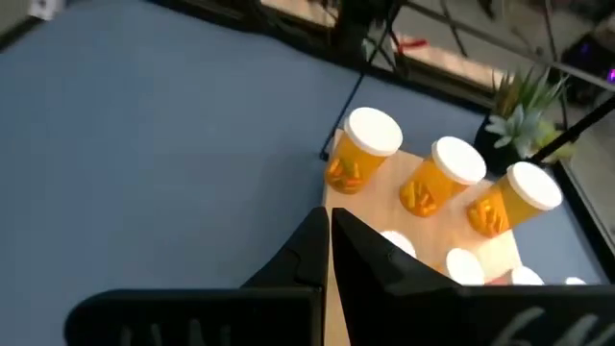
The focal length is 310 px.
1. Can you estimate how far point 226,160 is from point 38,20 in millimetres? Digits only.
276
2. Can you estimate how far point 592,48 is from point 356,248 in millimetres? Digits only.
3596
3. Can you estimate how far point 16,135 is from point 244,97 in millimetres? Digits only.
213
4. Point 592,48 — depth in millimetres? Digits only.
2580
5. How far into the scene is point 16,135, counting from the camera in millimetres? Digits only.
265
